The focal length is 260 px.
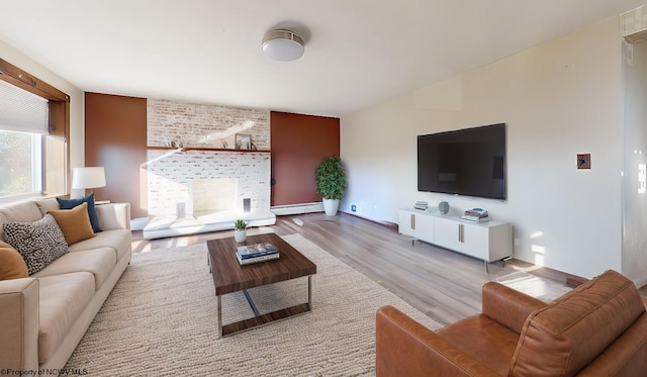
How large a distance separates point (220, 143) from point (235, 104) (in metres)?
0.90

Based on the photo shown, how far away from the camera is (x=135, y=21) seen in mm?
2520

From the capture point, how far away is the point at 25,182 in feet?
11.3

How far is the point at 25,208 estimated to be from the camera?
2422 mm

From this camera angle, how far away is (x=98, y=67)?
362cm

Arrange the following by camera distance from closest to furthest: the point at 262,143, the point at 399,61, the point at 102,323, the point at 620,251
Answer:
the point at 102,323, the point at 620,251, the point at 399,61, the point at 262,143

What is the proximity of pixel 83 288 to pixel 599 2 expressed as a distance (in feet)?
15.5

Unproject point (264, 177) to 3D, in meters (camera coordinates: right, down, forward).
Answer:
(-1.42, -0.27, 6.29)

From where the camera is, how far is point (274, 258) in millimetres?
2359

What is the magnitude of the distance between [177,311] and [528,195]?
4055 millimetres

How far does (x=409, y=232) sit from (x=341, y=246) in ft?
3.74

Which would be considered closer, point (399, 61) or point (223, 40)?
point (223, 40)

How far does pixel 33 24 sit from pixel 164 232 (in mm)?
3120

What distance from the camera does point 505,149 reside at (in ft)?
11.3

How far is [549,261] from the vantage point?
3092 millimetres

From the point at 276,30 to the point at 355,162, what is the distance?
431cm

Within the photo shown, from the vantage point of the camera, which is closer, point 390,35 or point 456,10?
point 456,10

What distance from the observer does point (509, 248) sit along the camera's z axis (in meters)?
3.36

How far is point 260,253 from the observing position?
2326mm

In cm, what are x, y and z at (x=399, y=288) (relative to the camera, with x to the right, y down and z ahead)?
(78, 103, 270)

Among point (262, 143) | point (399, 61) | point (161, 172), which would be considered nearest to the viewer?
point (399, 61)

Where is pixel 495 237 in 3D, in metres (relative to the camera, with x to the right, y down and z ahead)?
(2.11, 0.60, 3.22)
